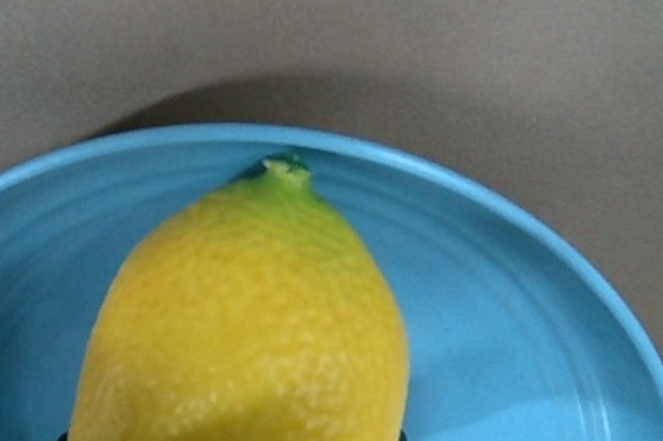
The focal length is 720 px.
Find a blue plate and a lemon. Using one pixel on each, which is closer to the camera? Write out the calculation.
Blue plate: pixel (546, 425), depth: about 16.1 cm
Lemon: pixel (244, 380), depth: about 11.3 cm
Comparison: 11.3 < 16.1
Closer to the camera: lemon
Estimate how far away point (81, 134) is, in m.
0.157
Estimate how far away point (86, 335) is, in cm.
16.8
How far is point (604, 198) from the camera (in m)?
0.156
